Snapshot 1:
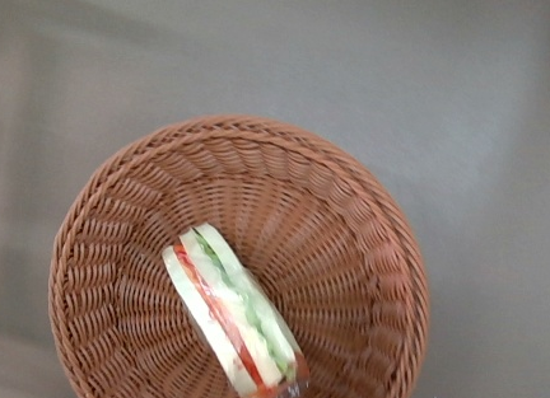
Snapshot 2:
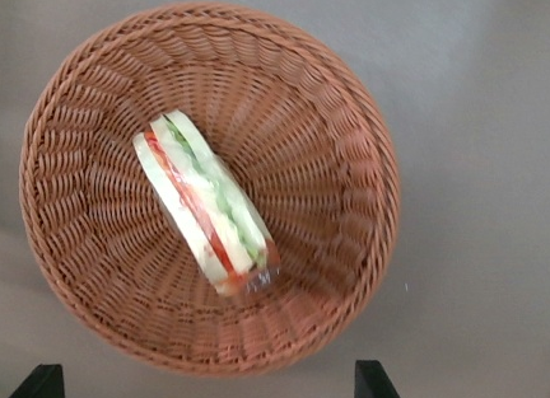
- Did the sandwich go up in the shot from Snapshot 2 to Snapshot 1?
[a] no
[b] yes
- a
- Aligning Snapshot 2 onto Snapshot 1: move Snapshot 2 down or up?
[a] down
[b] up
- a
